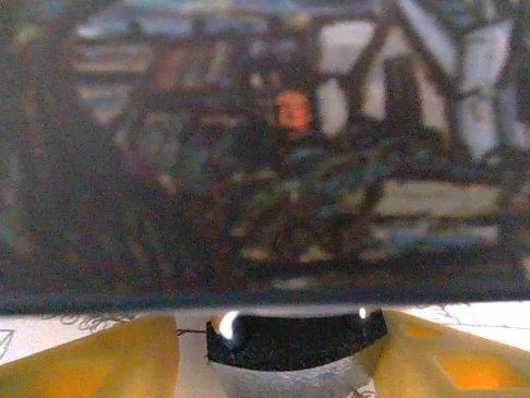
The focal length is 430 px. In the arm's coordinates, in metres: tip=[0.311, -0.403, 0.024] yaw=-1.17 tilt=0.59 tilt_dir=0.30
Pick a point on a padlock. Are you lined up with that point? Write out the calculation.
Padlock: at (294, 354)
Spot straight below the gripper: (273, 330)
Offset right in the picture ≈ 0.002 m
Offset up in the picture ≈ 0.001 m
Picture right, in the arm's axes = (cos(yaw), sin(yaw)) = (cos(-1.17), sin(-1.17)) = (0.390, -0.921)
Picture up, in the arm's axes = (-sin(yaw), cos(yaw)) = (0.921, 0.390)
Move = offset right × picture right + offset up × picture up = 0.002 × (0.390, -0.921) + 0.001 × (0.921, 0.390) = (0.002, -0.001) m
Target = tip + move = (0.311, -0.403) + (0.002, -0.001) = (0.313, -0.404) m
Length of the move = √(0.002² + (-0.001)²) = 0.002 m
Lined up (within 0.02 m)? 0.002 < 0.02, so yes
